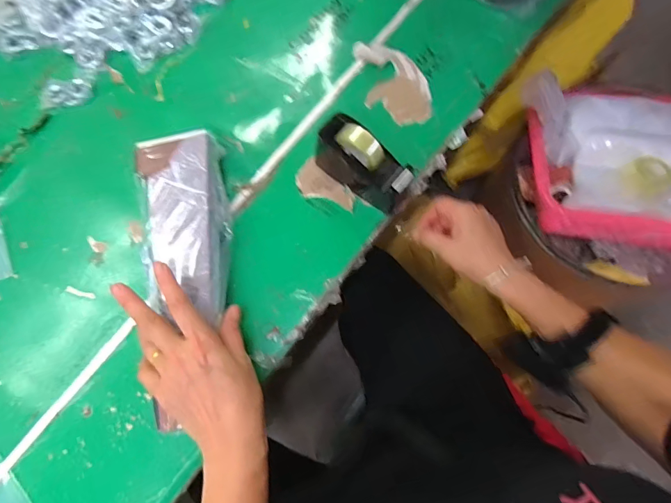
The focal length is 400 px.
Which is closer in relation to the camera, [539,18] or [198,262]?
[198,262]

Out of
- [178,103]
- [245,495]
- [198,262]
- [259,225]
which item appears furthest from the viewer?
[178,103]

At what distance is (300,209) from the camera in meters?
0.47

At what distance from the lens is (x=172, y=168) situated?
0.43 meters

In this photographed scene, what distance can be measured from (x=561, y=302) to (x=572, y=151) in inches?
13.03

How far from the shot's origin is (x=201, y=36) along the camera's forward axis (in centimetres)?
53.3

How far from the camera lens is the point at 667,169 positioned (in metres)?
0.57

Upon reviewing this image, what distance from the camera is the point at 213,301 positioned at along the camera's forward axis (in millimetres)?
403

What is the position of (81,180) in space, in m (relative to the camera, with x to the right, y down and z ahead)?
(-0.310, -0.087, 0.481)

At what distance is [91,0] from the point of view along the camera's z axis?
1.719 feet

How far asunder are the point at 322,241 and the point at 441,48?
0.30 meters

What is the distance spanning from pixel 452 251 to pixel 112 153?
42.3 cm

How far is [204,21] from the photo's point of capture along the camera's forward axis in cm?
53.5

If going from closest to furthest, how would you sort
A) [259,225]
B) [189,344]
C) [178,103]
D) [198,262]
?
[189,344]
[198,262]
[259,225]
[178,103]

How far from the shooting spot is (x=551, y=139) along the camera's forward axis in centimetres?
61.3

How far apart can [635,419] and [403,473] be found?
29.2 centimetres

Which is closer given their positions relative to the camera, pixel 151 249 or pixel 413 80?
pixel 151 249

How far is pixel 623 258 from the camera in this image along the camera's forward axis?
657 mm

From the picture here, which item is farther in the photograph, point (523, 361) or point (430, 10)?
point (430, 10)

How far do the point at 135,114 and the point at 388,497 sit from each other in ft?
1.93

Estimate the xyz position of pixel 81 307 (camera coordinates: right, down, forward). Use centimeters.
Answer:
(-28.6, 6.3, 44.4)

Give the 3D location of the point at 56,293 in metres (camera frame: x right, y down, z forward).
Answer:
(-0.316, 0.047, 0.446)

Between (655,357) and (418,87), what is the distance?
377 millimetres
